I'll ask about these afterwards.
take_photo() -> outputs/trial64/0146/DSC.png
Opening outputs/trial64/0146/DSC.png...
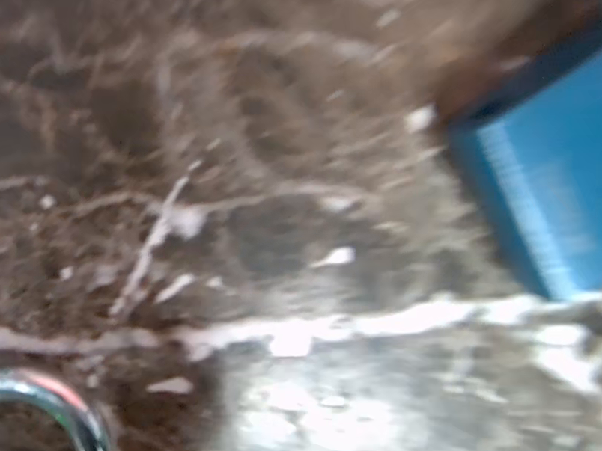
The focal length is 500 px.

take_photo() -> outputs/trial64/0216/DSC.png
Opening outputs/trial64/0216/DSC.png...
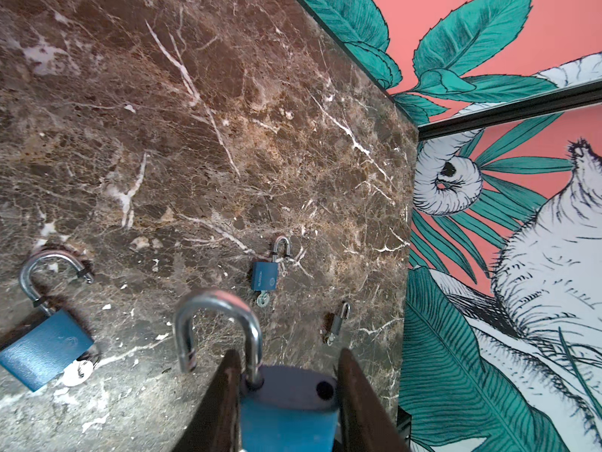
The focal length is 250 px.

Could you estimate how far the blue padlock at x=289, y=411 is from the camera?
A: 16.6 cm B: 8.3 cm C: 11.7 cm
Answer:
B
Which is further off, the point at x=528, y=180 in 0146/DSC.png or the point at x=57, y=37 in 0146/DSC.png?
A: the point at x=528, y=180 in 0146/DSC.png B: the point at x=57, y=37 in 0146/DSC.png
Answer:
A
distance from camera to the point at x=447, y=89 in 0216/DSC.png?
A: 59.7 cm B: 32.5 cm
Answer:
A
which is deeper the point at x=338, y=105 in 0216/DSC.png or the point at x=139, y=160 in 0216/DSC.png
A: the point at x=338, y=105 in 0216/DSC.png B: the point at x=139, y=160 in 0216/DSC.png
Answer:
A
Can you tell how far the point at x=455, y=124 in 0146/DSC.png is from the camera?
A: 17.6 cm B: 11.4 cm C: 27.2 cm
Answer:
B
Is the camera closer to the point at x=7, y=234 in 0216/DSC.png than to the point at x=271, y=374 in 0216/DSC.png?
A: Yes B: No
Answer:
B
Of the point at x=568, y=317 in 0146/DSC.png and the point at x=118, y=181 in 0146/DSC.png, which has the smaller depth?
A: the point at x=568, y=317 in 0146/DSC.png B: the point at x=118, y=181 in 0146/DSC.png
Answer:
B
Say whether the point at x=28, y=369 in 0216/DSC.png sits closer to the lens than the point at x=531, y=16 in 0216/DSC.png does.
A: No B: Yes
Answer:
B
